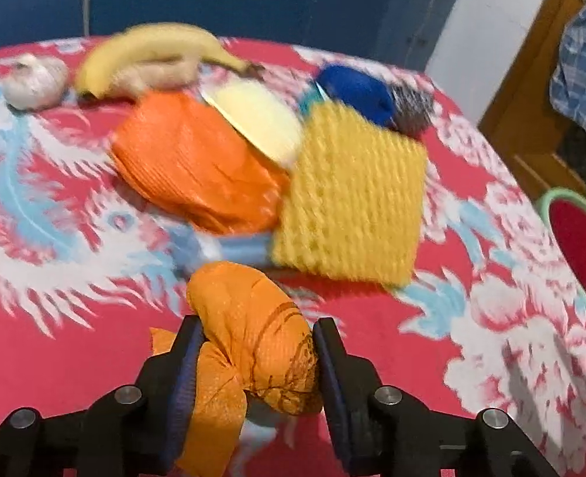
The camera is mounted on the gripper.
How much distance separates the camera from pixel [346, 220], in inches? Maybe 6.2 inches.
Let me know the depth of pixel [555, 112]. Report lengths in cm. Roughly 95.2 centimetres from the viewpoint.
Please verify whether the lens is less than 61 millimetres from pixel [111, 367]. no
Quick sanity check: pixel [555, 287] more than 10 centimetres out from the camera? yes
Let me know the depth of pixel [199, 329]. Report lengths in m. Pixel [199, 329] sits about 0.110 metres away.
